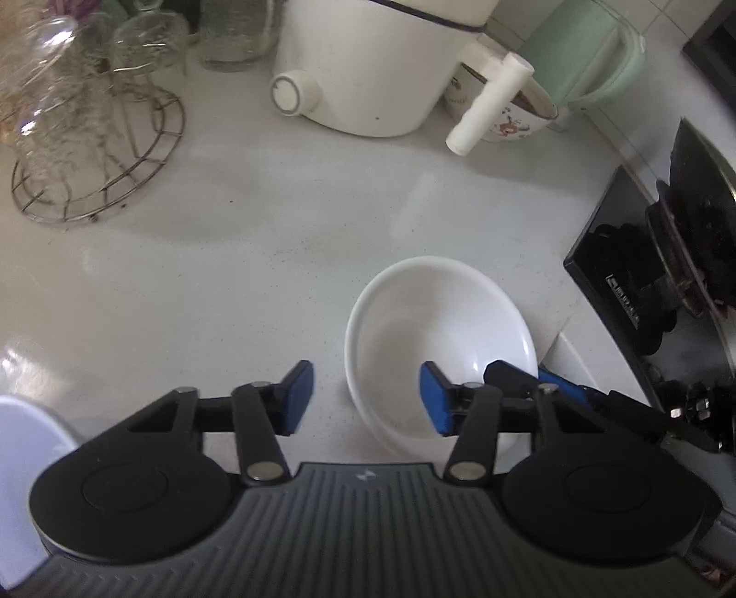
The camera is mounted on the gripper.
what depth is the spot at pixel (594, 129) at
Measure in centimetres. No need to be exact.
Maybe 59 cm.
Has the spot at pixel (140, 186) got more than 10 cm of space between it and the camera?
Yes
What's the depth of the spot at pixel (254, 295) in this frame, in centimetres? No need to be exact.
20 cm or so.
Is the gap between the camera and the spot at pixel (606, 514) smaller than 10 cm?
Yes
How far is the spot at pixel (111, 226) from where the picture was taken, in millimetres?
Around 187 mm.
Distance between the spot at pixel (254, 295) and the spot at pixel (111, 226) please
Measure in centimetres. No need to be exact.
12 cm
